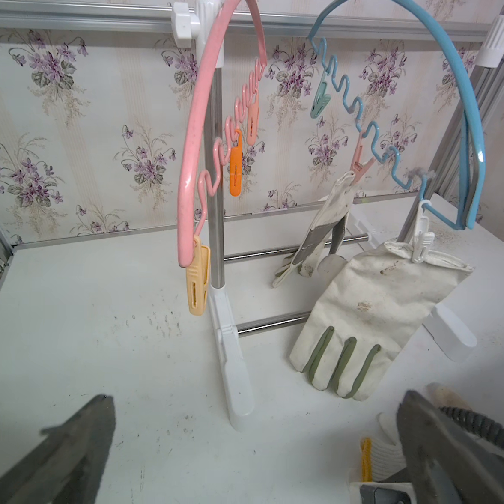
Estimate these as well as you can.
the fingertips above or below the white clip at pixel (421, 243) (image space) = below
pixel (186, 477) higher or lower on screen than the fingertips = lower
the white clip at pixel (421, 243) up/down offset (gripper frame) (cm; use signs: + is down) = 6
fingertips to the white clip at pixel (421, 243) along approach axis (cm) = 24
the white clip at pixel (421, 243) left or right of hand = right
